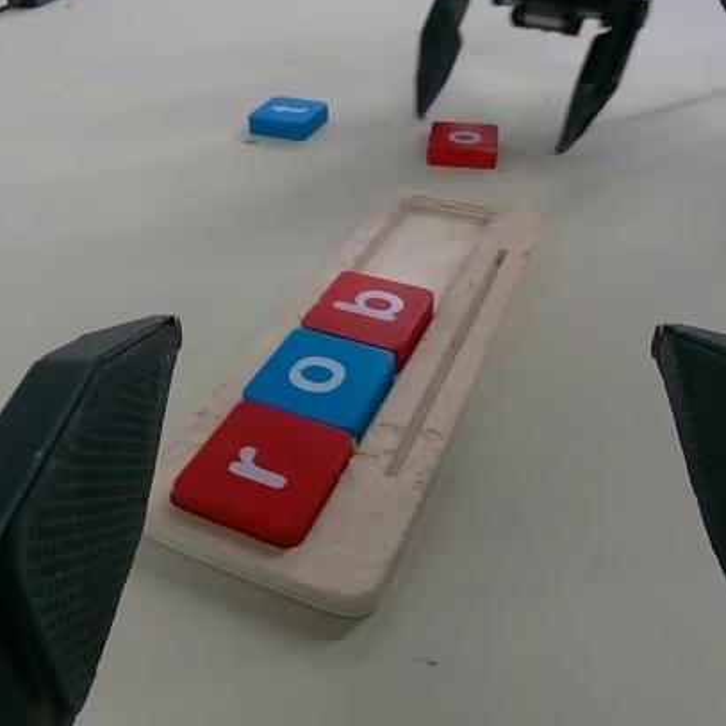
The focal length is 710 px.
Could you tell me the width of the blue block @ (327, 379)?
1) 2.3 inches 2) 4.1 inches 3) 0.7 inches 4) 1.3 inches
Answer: 4)
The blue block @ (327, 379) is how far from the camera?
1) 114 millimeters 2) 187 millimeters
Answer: 2)
